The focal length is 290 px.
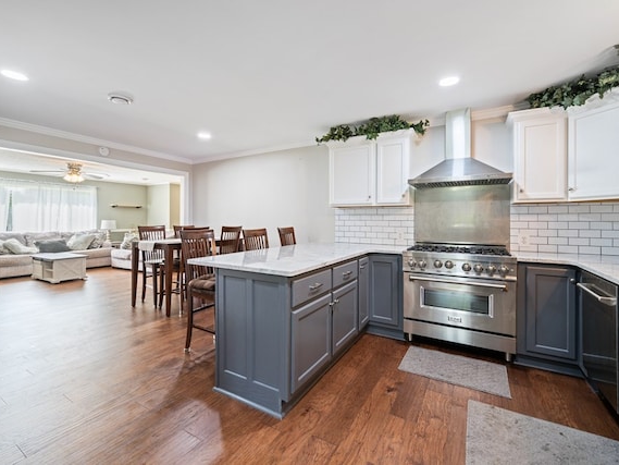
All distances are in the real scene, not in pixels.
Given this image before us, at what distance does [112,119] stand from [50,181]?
6803 millimetres

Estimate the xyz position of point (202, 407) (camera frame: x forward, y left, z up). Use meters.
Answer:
(1.92, 0.71, -1.17)

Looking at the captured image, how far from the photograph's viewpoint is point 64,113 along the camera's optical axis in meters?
3.25

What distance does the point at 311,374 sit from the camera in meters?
2.06

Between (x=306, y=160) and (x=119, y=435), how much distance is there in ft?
12.2

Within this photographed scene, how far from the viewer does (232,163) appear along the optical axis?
17.2ft

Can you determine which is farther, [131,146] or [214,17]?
[131,146]

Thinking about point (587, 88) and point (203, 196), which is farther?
point (203, 196)

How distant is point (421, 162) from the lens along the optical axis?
3.44 metres

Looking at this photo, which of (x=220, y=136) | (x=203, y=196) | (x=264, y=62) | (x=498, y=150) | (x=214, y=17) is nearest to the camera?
(x=214, y=17)

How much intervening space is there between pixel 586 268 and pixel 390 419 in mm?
1771

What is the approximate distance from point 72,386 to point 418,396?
8.41ft

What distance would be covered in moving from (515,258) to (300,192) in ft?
9.46

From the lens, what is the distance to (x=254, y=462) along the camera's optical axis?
4.85ft

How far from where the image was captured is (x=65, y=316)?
3.69 metres

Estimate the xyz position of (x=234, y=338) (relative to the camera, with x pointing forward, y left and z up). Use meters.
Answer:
(2.02, 0.53, -0.74)

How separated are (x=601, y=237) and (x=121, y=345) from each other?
15.3 ft

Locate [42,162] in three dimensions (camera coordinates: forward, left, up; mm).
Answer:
(6415, 5978, 1561)

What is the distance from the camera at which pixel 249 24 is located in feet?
5.83

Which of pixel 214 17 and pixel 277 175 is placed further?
pixel 277 175

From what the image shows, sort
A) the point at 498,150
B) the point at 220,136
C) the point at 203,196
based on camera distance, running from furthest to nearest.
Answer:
the point at 203,196 → the point at 220,136 → the point at 498,150

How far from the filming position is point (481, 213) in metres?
3.13

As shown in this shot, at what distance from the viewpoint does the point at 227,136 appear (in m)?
4.17
